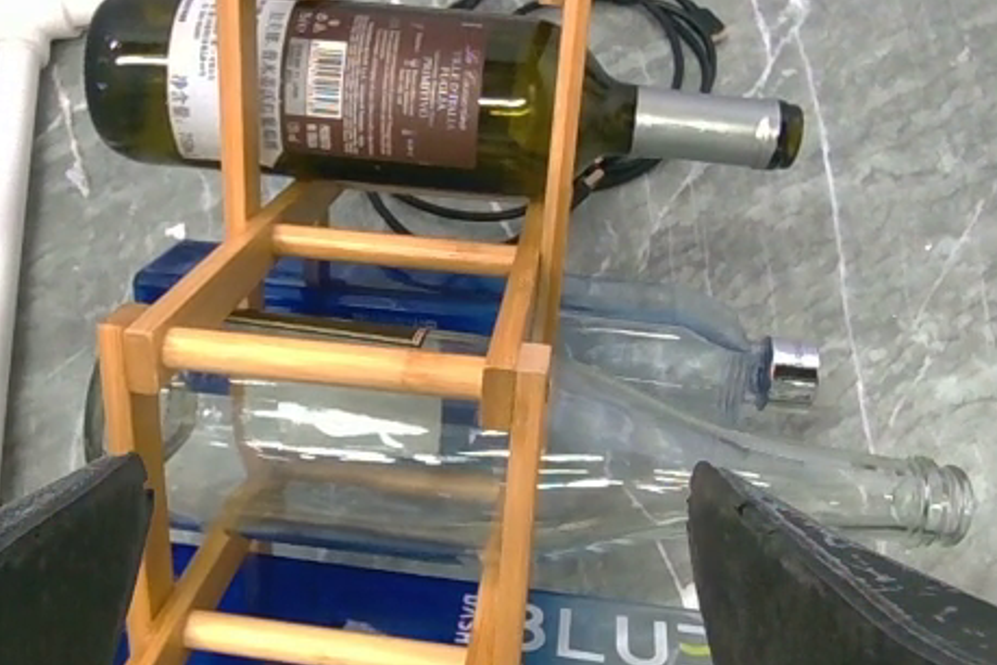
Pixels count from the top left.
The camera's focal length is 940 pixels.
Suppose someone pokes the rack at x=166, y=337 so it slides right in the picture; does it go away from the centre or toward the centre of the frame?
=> toward the centre
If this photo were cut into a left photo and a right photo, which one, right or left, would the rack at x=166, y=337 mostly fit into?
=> left
